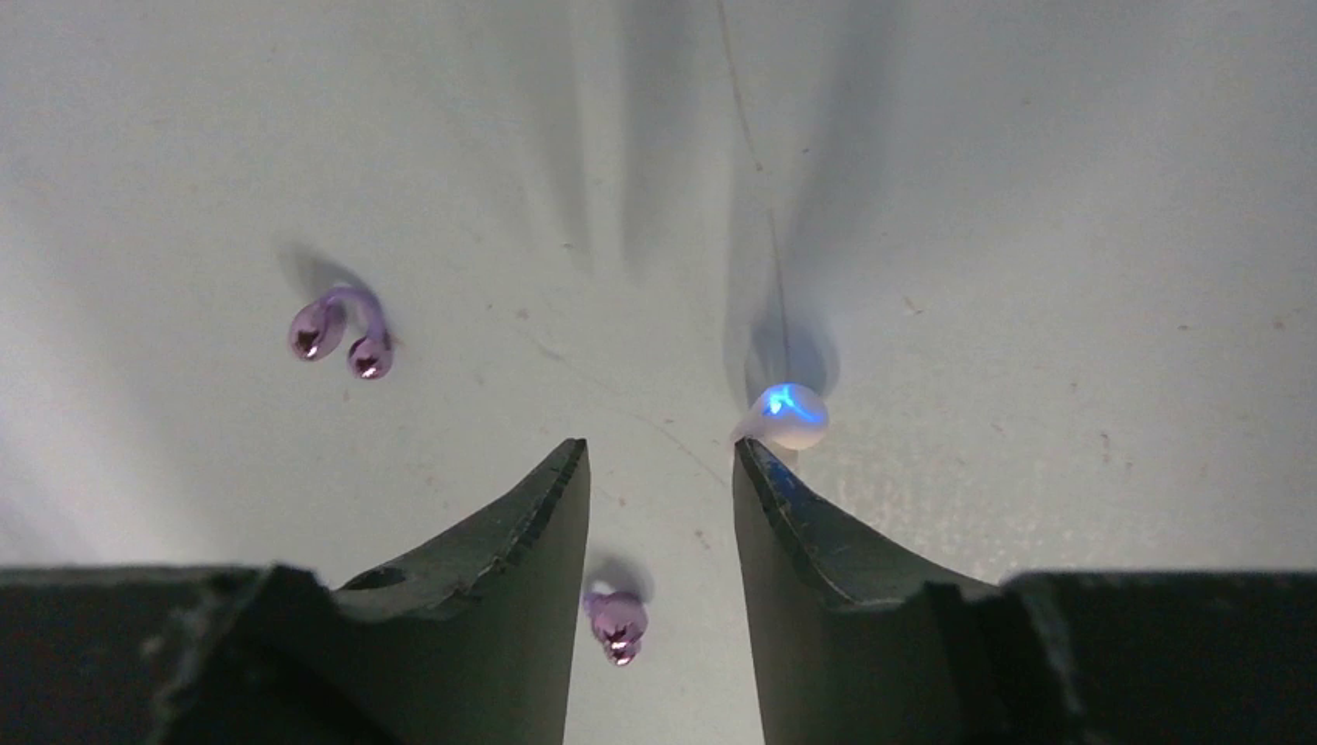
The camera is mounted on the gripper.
1. width of the white earbud near <783, 419> (centimeters)?
1.9
2. Is it the white earbud near <783, 419> or the purple earbud near <317, 326> that's farther from the camera?
purple earbud
